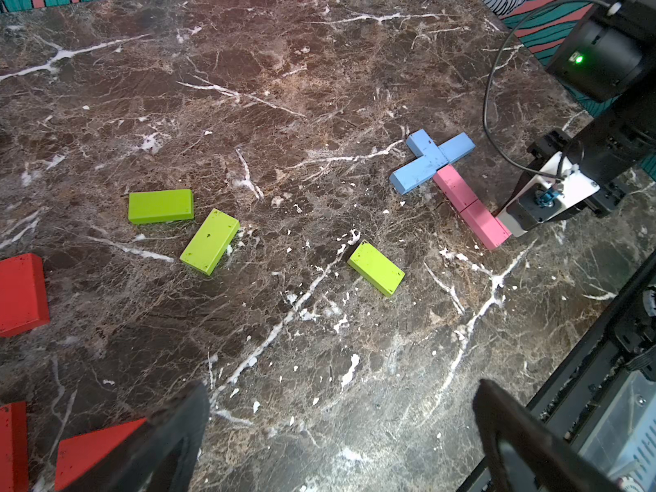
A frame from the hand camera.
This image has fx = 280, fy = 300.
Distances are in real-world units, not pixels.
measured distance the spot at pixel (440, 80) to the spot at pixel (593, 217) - 32 centimeters
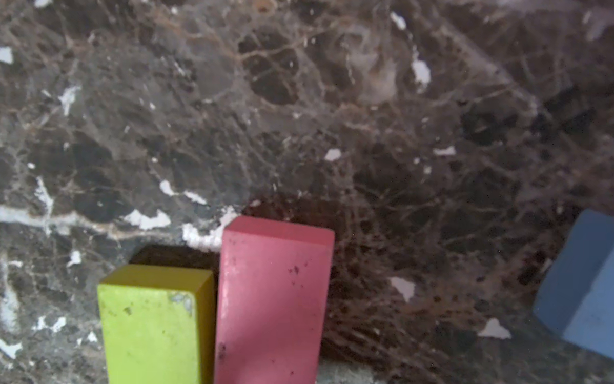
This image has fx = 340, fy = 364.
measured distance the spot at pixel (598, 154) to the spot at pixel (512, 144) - 2 centimeters
